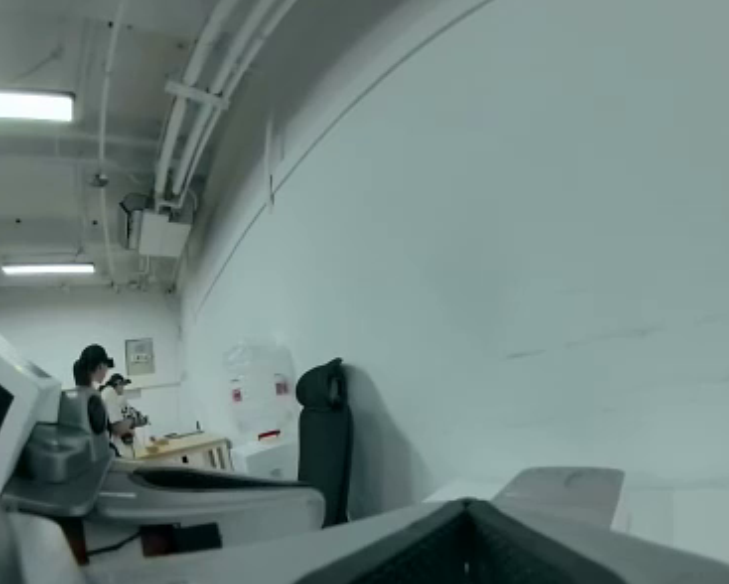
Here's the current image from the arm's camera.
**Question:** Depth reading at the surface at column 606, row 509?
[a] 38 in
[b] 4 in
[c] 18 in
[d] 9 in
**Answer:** [d]

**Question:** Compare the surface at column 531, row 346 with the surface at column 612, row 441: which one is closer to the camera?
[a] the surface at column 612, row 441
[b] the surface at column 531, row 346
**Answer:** [a]

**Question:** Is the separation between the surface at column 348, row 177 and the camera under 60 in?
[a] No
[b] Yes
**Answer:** [b]

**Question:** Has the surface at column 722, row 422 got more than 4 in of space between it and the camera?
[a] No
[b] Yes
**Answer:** [b]

